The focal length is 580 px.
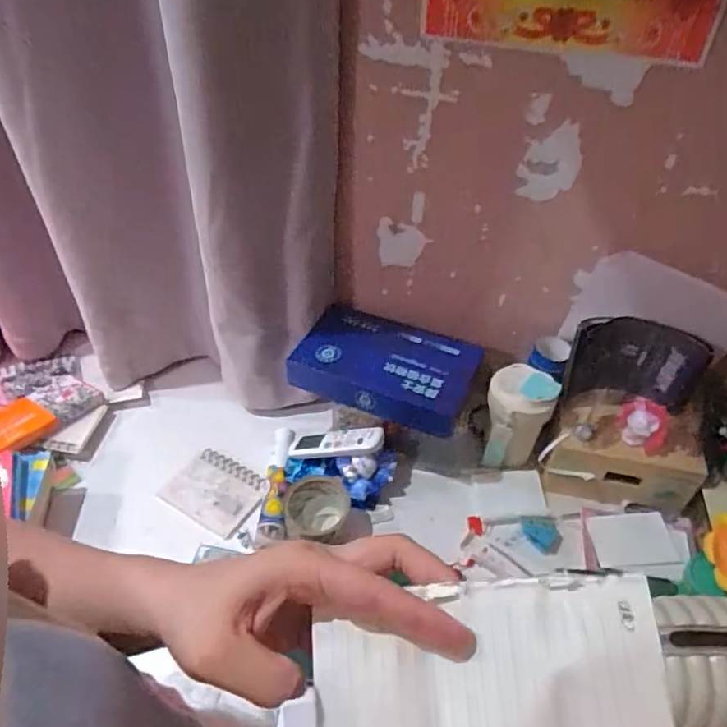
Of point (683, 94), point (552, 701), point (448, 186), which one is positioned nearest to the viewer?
point (552, 701)

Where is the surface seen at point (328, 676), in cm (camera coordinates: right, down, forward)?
(-1.6, 15.2, 28.2)

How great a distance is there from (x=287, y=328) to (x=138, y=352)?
0.907ft

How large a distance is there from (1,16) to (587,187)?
648 millimetres

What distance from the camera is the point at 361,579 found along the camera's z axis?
0.275 metres

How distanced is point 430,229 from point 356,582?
0.580 metres

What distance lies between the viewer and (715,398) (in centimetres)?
76.2

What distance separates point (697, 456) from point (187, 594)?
0.685 m

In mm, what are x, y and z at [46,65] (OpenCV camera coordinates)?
(-341, -322, 645)

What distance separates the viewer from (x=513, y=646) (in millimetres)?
262

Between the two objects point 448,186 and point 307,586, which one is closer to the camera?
point 307,586

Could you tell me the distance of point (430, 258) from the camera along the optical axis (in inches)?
31.50

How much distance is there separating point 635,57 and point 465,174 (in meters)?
0.209

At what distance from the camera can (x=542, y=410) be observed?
74.4 cm

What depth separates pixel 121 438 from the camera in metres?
0.881

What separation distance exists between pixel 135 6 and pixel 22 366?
644mm

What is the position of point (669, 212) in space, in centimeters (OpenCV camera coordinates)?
(36.8, -18.2, 68.8)

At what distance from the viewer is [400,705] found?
0.272 meters

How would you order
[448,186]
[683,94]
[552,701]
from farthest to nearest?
[448,186], [683,94], [552,701]

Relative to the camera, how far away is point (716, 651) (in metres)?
0.531

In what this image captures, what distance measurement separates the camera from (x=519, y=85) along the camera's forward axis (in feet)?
2.018

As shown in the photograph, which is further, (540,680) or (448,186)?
(448,186)

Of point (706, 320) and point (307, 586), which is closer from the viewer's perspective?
point (307, 586)
